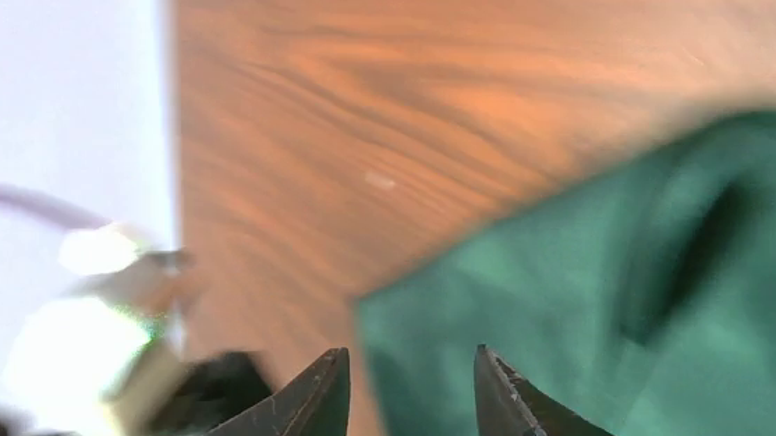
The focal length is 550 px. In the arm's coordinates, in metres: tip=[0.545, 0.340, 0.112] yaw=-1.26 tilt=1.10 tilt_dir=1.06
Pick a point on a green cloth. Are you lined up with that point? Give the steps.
Green cloth: at (669, 297)
Where the gripper would land if lowered vertically: (586, 322)
Offset right in the picture ≈ 0.031 m
Offset up in the picture ≈ 0.013 m
Picture right, in the arm's axes = (cos(yaw), sin(yaw)) = (cos(-1.26), sin(-1.26)) = (0.306, -0.952)
Picture up, in the arm's axes = (-sin(yaw), cos(yaw)) = (0.952, 0.306)
Move = offset right × picture right + offset up × picture up = 0.031 × (0.306, -0.952) + 0.013 × (0.952, 0.306) = (0.022, -0.026) m
New position = tip + move = (0.545, 0.340) + (0.022, -0.026) = (0.567, 0.314) m
Distance to move = √(0.022² + (-0.026)²) = 0.034 m
Lined up (within 0.02 m)? 0.034 ≥ 0.02, so no
